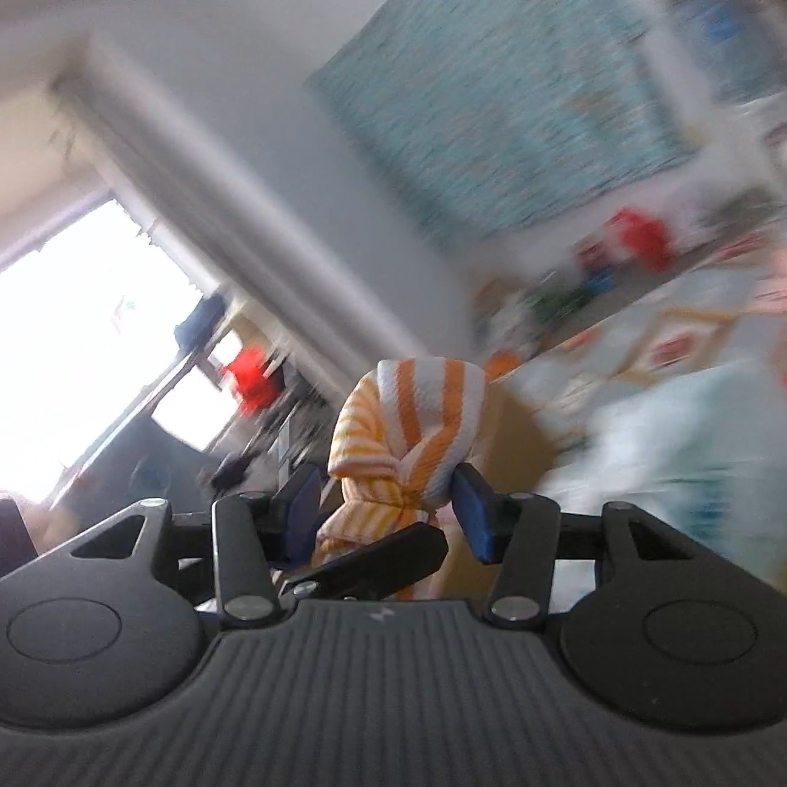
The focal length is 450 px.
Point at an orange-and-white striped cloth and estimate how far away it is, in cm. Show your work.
Position in the image: (407, 424)
Edges: (382, 537), (422, 358)
Span in pixels = sqrt((422 - 382)^2 + (537 - 358)^2) = 183 px
Physical span ≈ 5.5 cm
Distance = focal length * physical span / span in pixels = 450 * 5.5 / 183 = 13.5 cm
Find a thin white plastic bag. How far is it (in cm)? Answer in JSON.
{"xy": [656, 441], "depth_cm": 26.3}
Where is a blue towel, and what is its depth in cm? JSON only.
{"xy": [498, 115], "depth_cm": 143.9}
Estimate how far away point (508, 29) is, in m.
1.210
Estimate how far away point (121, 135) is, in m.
1.556
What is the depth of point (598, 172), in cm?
143.2
